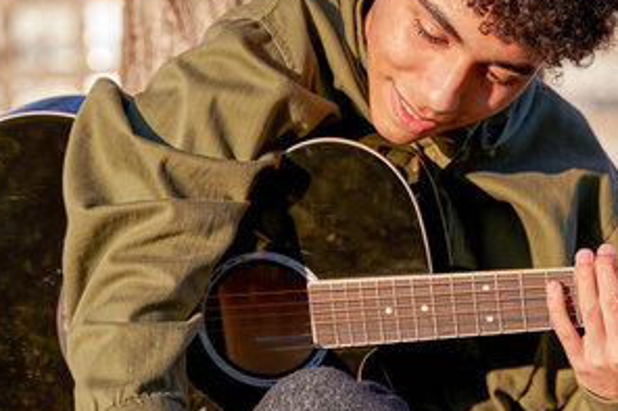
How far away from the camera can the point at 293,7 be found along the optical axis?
108 inches

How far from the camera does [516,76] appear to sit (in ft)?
8.29

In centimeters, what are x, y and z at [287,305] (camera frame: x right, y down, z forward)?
(-5, 21, 269)

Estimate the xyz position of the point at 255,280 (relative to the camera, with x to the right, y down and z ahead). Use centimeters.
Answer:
(-11, 16, 268)

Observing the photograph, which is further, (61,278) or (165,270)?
(61,278)

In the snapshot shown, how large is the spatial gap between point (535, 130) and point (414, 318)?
1.86ft

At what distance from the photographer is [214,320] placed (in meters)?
2.67

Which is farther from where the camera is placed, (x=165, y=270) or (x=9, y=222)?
(x=9, y=222)

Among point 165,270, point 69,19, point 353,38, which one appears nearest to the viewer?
point 165,270

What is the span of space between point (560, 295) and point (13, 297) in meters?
1.16

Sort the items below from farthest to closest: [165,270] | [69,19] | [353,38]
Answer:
[69,19], [353,38], [165,270]

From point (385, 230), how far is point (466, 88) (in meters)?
0.36

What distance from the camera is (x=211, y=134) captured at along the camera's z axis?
8.25ft

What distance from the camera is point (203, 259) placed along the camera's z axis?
7.60ft

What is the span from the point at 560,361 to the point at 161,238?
0.97 meters

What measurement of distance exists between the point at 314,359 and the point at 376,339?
0.49 ft

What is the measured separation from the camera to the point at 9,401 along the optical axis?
273 cm

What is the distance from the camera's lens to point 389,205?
2668mm

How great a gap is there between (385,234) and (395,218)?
0.04 meters

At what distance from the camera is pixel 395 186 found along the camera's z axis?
2664 millimetres

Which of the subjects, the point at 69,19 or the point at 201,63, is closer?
the point at 201,63

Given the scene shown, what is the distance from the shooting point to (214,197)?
2444 millimetres

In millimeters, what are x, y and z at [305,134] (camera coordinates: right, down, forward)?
(-5, -147, 2699)
